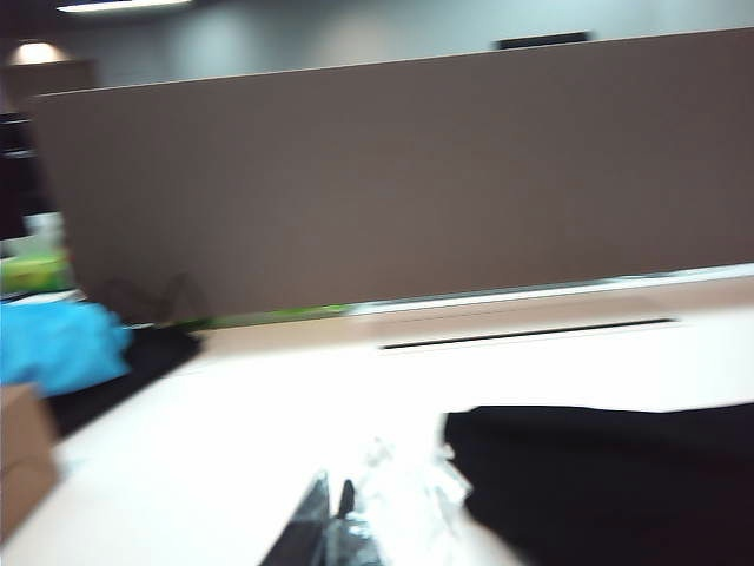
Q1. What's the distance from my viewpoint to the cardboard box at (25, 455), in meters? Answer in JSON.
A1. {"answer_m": 0.426}

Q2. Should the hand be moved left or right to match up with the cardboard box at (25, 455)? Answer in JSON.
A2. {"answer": "left"}

